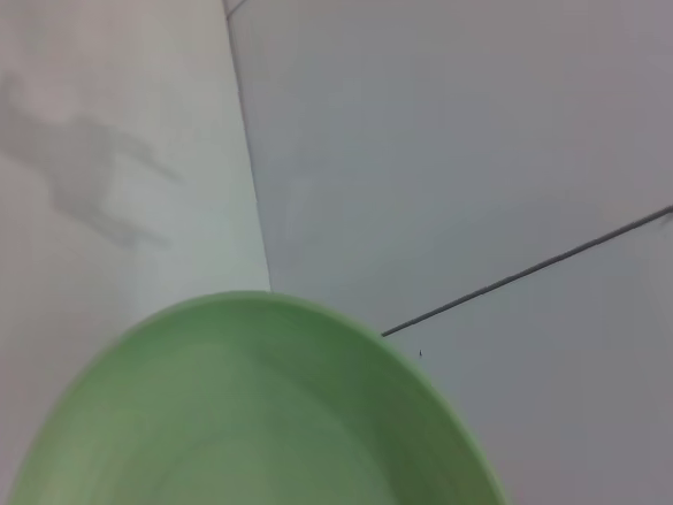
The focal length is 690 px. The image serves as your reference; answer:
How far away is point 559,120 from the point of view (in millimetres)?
453

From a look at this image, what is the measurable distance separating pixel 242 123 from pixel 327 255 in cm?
19.0

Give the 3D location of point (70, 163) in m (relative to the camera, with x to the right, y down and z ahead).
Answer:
(-0.194, -0.065, 0.517)

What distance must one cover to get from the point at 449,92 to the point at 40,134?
29.8 cm

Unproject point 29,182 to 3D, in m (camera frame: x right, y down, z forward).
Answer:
(-0.210, -0.048, 0.485)

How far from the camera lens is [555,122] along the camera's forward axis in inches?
17.94

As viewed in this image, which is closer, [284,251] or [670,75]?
[670,75]

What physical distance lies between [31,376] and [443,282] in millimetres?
275

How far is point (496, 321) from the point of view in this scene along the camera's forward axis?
1.512ft

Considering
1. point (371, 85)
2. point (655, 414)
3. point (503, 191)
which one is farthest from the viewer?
point (371, 85)

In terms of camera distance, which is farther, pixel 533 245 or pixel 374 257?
pixel 374 257

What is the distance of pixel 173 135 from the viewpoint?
0.613 meters

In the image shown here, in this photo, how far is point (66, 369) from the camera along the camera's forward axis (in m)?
0.449

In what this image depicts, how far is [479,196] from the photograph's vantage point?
48.6 centimetres

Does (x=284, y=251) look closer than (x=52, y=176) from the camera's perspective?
No

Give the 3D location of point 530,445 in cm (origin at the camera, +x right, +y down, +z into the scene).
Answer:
(12.0, 12.0, 43.0)

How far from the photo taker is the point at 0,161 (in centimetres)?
47.5

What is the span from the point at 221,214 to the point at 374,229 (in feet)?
0.488

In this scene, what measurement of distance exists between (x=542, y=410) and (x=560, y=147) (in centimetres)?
16.7

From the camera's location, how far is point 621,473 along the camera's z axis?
1.285 feet

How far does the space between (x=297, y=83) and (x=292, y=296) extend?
0.651ft

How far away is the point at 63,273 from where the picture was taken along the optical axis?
476 mm

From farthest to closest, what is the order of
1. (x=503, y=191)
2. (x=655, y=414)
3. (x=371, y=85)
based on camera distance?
(x=371, y=85)
(x=503, y=191)
(x=655, y=414)
